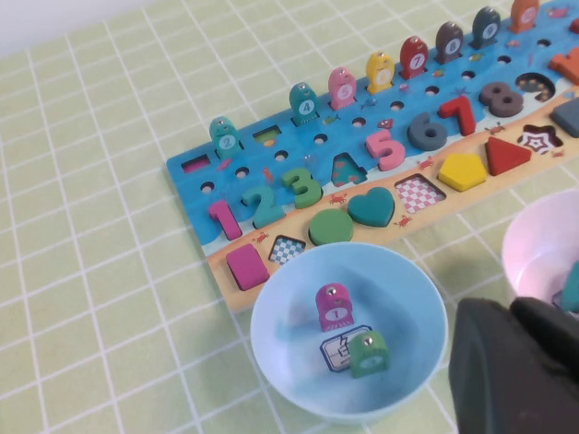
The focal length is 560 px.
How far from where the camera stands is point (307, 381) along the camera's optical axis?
14.50 inches

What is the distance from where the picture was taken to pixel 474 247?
0.414 metres

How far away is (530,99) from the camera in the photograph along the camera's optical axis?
49.9 centimetres

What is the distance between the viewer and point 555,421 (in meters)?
0.067

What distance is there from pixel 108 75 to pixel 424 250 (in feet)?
1.322

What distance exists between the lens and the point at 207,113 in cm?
55.5

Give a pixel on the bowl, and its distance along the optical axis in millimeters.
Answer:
(289, 336), 388 millimeters

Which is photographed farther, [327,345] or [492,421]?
[327,345]

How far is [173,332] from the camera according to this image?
1.340ft

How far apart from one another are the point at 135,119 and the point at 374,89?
23.9cm

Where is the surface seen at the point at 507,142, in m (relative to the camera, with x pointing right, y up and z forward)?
(0.180, 0.062, 0.466)

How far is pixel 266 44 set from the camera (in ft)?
2.005

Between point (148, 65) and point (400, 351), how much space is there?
42.3 cm

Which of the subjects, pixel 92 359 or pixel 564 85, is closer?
pixel 92 359

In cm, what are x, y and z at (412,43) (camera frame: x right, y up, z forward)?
(11.3, 16.0, 52.1)

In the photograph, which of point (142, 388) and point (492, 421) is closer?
point (492, 421)

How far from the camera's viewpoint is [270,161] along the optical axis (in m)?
0.497

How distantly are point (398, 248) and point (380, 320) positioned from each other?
64 mm
